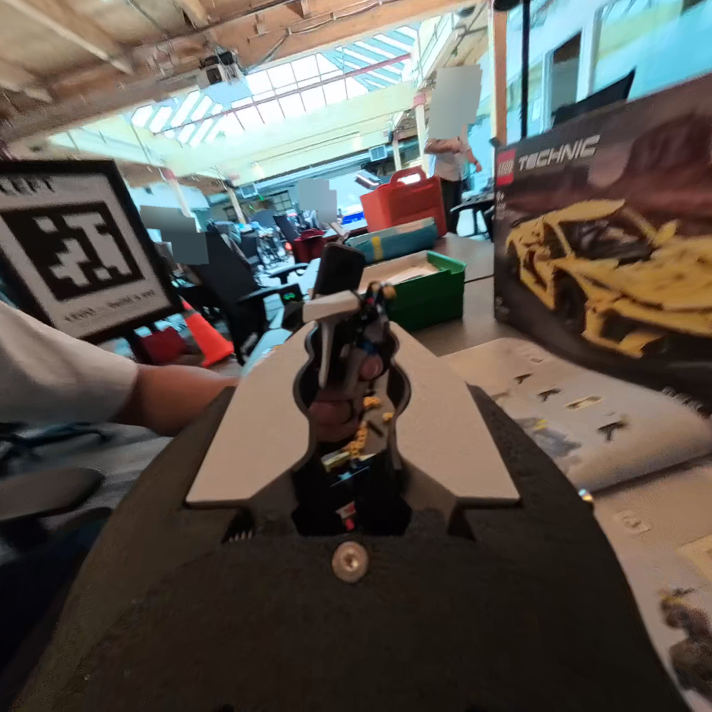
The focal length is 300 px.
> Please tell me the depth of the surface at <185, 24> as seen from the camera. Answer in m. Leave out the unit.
3.74
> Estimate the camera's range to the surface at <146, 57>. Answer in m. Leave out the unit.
3.88
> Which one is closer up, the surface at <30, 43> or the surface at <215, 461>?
surface at <215, 461>
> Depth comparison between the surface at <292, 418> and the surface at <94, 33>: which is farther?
surface at <94, 33>
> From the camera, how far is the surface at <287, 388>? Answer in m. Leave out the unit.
0.09
